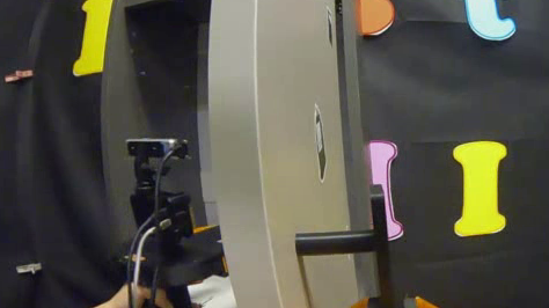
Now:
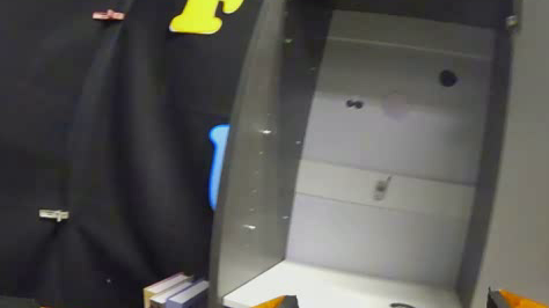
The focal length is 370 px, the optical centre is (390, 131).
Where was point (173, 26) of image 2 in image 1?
[75, 70]
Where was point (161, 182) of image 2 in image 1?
[104, 218]
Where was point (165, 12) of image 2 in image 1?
[66, 58]
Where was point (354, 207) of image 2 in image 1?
hidden
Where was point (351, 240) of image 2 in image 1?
hidden
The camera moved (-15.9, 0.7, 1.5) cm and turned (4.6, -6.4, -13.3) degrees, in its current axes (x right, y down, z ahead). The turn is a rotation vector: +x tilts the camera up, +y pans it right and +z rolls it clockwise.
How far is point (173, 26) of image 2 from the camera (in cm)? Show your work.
Same point in image 1: (75, 70)
Lens distortion: too large to triangulate
Depth ≈ 93.0 cm
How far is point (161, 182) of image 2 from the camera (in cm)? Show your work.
Same point in image 1: (104, 218)
Lens distortion: too large to triangulate
Depth ≈ 88.7 cm
